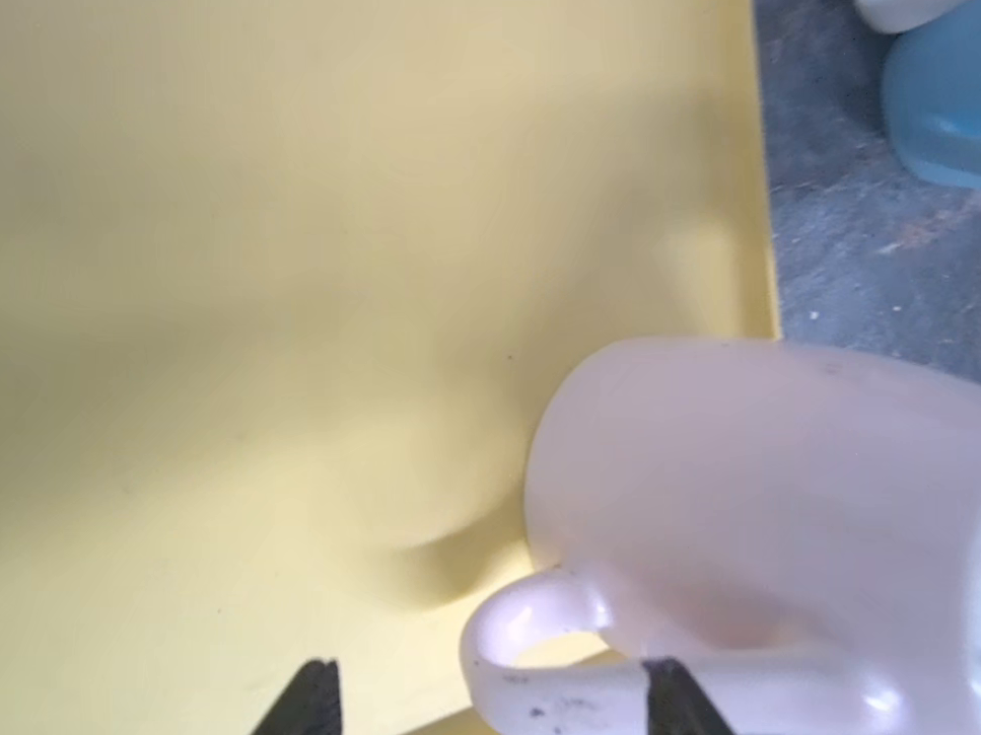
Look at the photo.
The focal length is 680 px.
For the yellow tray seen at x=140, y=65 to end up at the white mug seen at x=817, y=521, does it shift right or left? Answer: right
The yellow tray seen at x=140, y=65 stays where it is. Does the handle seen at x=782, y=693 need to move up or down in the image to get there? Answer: up
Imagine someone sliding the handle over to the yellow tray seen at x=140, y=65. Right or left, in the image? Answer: left
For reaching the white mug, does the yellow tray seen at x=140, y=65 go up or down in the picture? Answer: down
